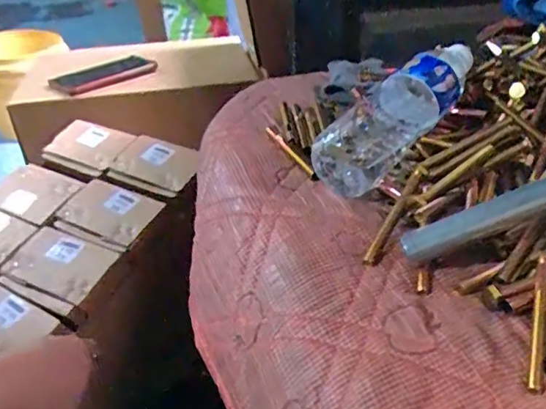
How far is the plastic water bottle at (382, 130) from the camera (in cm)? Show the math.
Edge pixels: (465, 45), (325, 185)
Physical size ≈ 19.0 cm
Apparent size = √((465 - 325)² + (185 - 45)²) = 198 px
Focal length ≈ 520 px
Depth = focal length · physical size / apparent size = 520 · 19.0 / 198 = 49.9 cm
